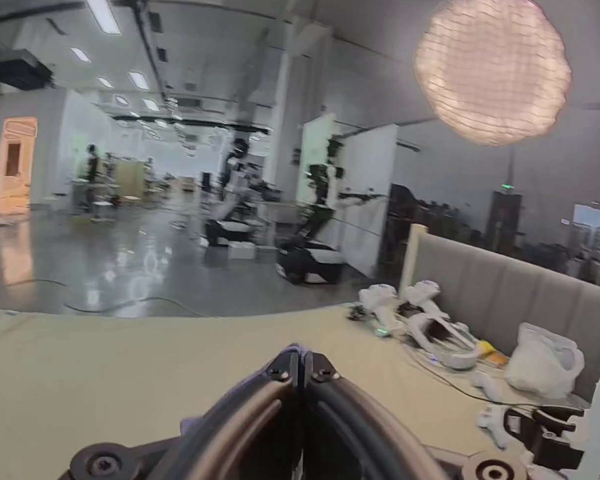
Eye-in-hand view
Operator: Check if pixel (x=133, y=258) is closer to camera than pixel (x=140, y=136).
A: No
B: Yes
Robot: B
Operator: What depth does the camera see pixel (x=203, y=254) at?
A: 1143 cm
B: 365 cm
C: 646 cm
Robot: B
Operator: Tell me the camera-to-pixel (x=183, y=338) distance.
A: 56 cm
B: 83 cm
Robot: B
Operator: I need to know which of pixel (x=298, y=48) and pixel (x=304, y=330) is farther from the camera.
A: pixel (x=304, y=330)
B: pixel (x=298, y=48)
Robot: B
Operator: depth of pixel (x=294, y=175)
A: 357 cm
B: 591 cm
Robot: B
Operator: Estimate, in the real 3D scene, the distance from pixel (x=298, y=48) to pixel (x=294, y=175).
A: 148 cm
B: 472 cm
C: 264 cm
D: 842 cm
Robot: C
